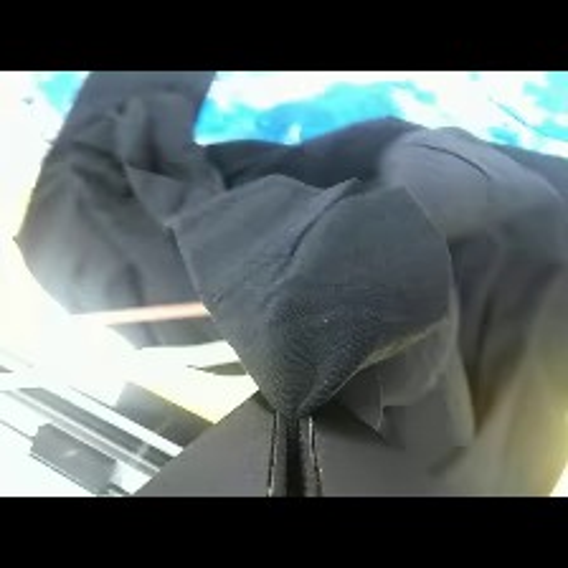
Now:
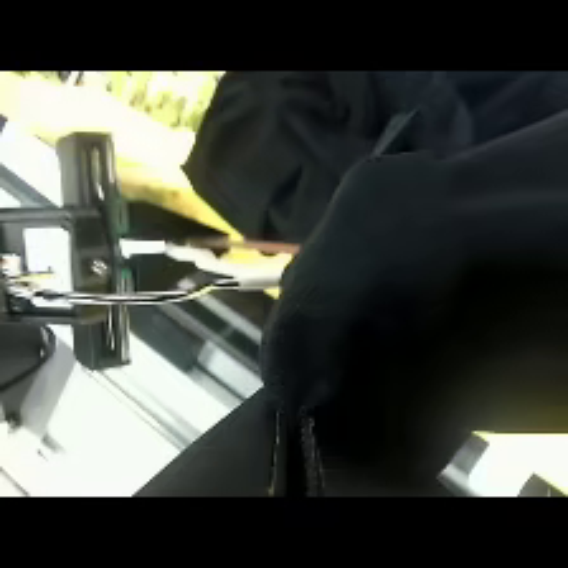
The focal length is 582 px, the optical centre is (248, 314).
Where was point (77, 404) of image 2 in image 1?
out of view
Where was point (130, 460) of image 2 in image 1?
out of view
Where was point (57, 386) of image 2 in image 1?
out of view
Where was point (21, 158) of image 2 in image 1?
out of view
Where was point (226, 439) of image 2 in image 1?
on the gripper
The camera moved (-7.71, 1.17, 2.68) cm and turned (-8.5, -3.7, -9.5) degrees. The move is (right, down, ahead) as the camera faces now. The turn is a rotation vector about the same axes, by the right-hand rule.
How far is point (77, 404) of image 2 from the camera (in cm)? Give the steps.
Match in image 1: out of view, so can't triangulate
Estimated depth ≈ 74.3 cm
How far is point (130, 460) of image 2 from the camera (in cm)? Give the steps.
Match in image 1: out of view, so can't triangulate
Estimated depth ≈ 71.2 cm
